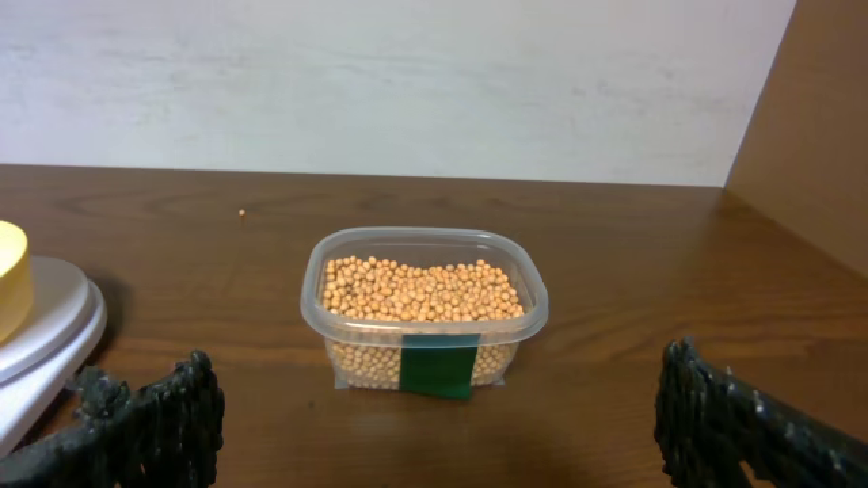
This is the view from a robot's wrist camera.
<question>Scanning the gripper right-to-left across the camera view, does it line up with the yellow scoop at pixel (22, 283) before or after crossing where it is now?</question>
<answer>After</answer>
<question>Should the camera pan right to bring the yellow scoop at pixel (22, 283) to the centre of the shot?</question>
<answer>No</answer>
